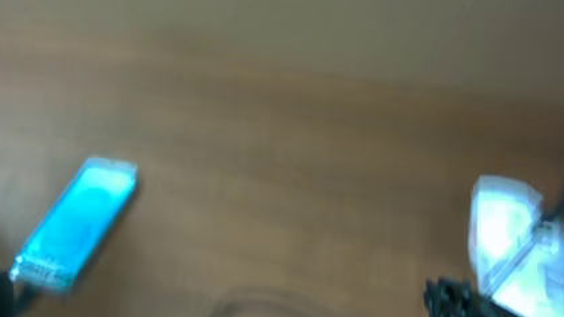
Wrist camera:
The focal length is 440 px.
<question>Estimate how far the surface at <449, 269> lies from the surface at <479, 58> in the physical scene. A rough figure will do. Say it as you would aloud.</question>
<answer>three hundred seven millimetres</answer>
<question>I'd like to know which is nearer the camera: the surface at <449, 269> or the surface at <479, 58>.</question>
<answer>the surface at <449, 269></answer>
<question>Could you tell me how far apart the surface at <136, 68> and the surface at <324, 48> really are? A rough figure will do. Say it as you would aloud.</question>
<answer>two hundred eighty-three millimetres</answer>
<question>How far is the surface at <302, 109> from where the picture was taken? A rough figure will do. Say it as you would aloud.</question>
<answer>five hundred ninety-three millimetres</answer>
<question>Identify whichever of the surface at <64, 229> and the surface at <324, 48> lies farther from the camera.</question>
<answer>the surface at <324, 48></answer>
